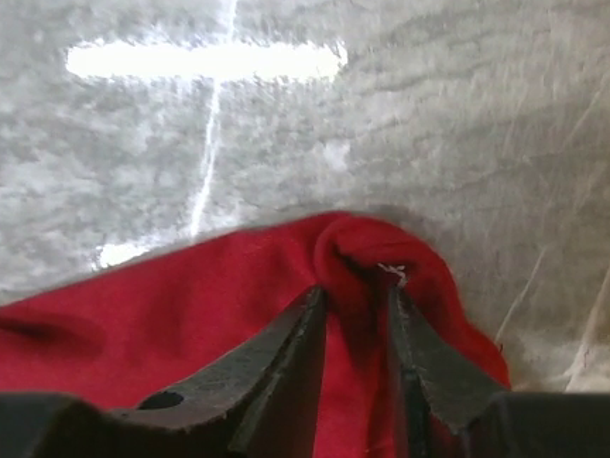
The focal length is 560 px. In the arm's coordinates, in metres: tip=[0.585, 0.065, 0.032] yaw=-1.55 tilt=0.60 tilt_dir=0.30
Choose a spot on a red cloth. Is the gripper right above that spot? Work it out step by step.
Red cloth: pixel (110, 338)
Spot straight below the gripper: (359, 289)
Error right in the picture ≈ -0.078 m
Error up in the picture ≈ -0.020 m
Picture right, in the arm's axes = (cos(yaw), sin(yaw)) = (cos(-1.55), sin(-1.55)) = (0.021, -1.000)
Picture up, in the arm's axes = (-sin(yaw), cos(yaw)) = (1.000, 0.021)
Move = error right × picture right + error up × picture up = -0.078 × (0.021, -1.000) + (-0.020) × (1.000, 0.021) = (-0.022, 0.078) m
New position = tip + move = (0.585, 0.065) + (-0.022, 0.078) = (0.563, 0.143) m
Distance to move = √((-0.022)² + 0.078²) = 0.081 m
Lined up (within 0.02 m)? 0.081 ≥ 0.02, so no
